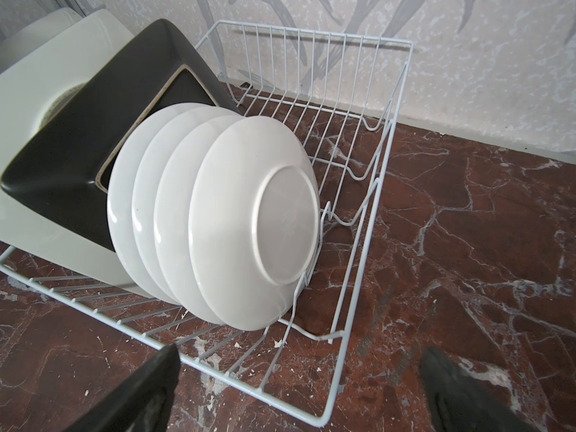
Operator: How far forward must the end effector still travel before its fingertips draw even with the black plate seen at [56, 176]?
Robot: 10.6 cm
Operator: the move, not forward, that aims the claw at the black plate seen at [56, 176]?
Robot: 16.6 cm to the left / 3.5 cm up
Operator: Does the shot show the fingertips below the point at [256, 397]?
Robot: no
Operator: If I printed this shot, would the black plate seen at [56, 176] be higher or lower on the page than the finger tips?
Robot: higher
